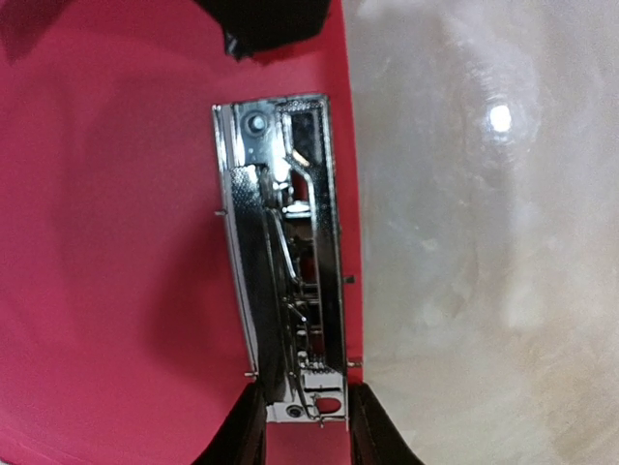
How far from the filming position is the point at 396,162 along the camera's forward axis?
75 millimetres

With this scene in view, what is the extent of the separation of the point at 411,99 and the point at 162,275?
8.1 cm

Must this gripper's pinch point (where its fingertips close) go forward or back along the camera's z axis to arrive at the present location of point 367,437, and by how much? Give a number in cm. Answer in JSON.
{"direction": "back", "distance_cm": 2.8}

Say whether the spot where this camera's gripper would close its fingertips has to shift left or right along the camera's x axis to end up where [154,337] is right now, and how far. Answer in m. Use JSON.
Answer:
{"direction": "left", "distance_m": 0.049}

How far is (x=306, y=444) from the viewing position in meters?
0.101

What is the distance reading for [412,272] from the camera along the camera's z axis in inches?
3.27

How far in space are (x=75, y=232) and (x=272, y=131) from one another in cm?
7.1

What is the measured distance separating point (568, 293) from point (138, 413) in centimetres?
16.3

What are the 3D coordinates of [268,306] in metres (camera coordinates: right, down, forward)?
(-0.010, 0.020, 0.081)

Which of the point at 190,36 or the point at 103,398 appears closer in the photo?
the point at 190,36

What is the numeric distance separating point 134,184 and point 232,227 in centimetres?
3.2

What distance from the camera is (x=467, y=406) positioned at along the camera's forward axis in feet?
0.315

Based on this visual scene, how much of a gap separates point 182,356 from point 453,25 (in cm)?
12.2

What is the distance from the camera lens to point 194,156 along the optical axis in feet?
0.254

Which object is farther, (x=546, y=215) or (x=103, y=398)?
(x=103, y=398)

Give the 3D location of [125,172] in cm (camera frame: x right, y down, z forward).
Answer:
(-5.0, -1.5, 8.0)

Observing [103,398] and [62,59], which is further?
[103,398]

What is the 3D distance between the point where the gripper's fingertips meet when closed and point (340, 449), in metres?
0.032

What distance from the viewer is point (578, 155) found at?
6.9cm

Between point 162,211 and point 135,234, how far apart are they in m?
0.012

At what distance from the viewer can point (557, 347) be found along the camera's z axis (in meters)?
0.087

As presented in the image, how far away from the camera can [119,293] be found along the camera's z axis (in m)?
0.091

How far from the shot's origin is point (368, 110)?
73 millimetres

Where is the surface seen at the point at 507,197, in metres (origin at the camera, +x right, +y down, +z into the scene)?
(0.052, -0.008, 0.075)

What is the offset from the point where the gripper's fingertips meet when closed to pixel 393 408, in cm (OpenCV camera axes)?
(2.9, 0.8, 0.5)
